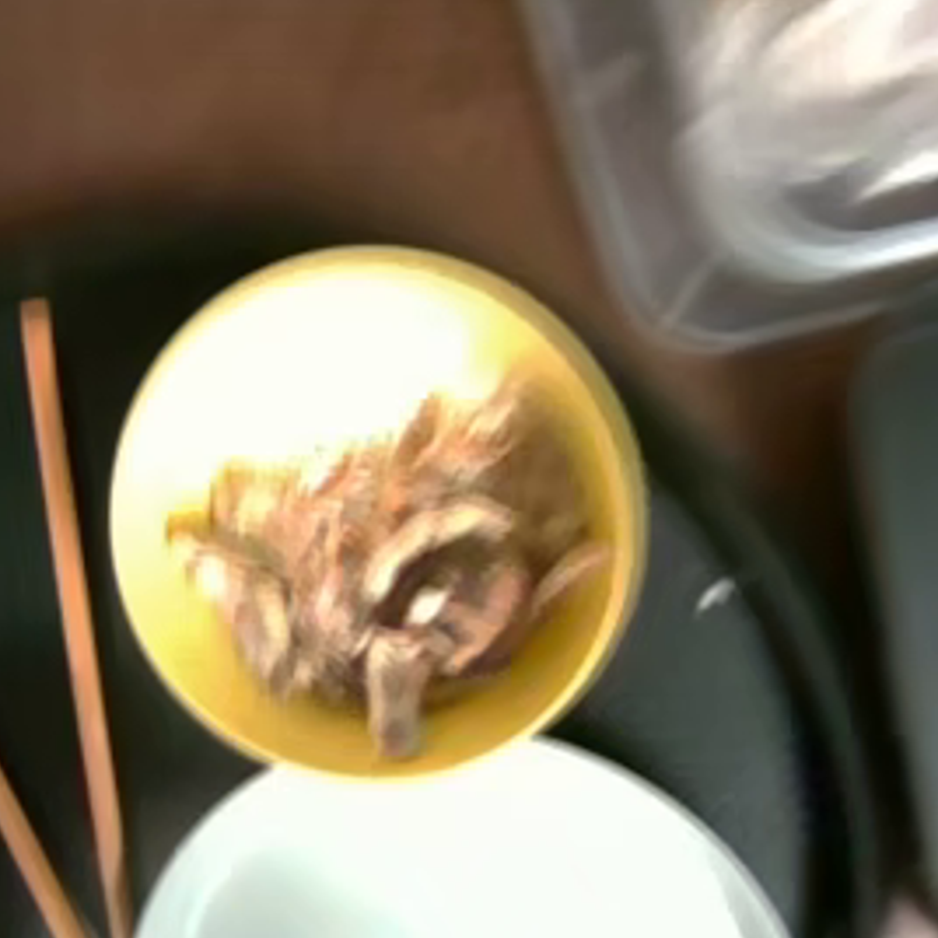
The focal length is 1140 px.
Input: Teleop here, how wide is the yellow bowl so I can set the jaws?
Output: approximately 12.3 cm
Input: What's the z-distance of the yellow bowl from the camera?
Output: approximately 26.2 cm
